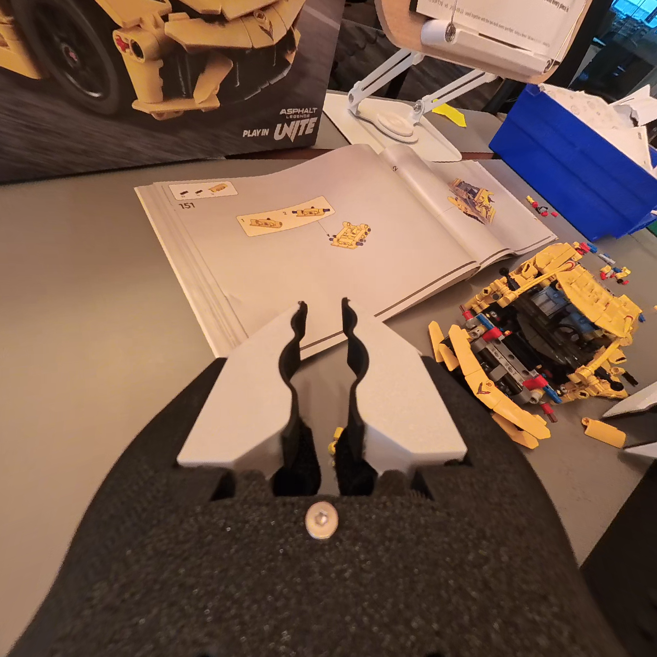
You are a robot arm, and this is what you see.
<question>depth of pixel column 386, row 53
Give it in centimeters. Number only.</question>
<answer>272.3</answer>
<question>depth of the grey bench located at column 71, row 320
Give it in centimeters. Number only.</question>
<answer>16.3</answer>
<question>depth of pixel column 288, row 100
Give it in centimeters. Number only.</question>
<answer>27.3</answer>
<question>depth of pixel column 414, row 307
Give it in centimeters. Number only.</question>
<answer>25.8</answer>
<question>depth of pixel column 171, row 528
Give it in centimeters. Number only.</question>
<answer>4.9</answer>
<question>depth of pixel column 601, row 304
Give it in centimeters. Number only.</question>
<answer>23.1</answer>
